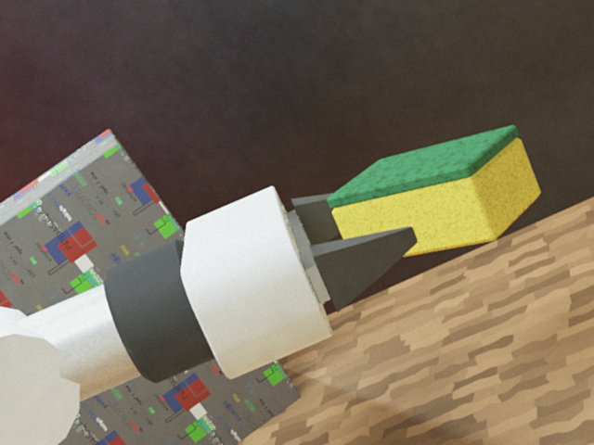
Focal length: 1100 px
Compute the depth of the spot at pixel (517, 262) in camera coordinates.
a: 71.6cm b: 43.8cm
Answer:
a
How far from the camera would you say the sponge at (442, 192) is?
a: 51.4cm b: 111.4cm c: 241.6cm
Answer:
a
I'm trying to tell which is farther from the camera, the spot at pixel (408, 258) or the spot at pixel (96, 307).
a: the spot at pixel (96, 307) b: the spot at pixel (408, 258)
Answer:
b
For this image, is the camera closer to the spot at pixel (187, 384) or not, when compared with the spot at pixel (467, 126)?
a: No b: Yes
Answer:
b
